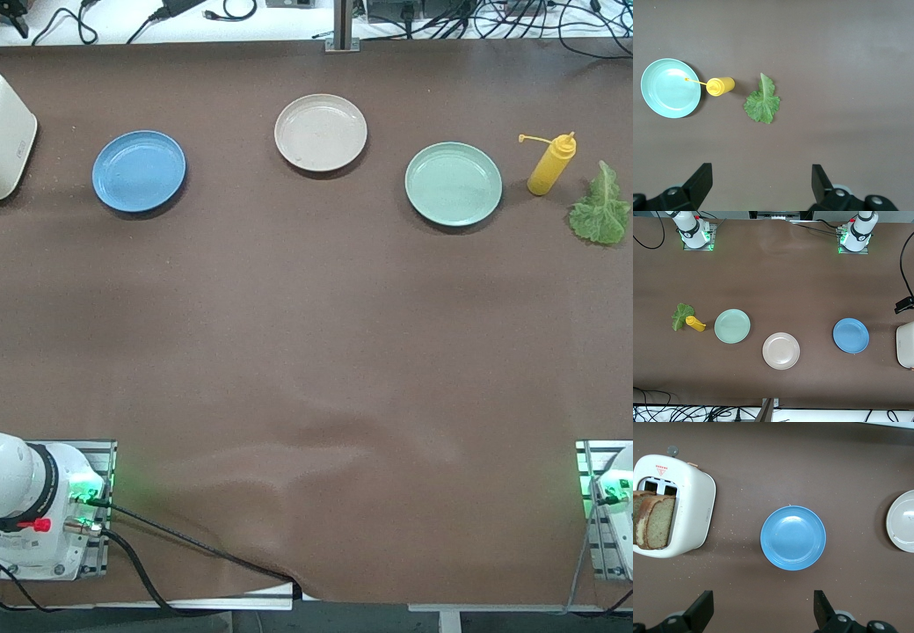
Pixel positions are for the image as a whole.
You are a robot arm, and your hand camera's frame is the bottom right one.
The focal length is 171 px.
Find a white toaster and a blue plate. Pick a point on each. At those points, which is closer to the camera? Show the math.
White toaster: pixel (693, 505), depth ≈ 37.9 cm
Blue plate: pixel (793, 537), depth ≈ 53.4 cm
Compare the depths: 37.9 < 53.4
Closer: white toaster
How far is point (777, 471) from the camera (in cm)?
52.1
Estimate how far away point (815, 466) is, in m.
0.524
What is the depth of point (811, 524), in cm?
52.8
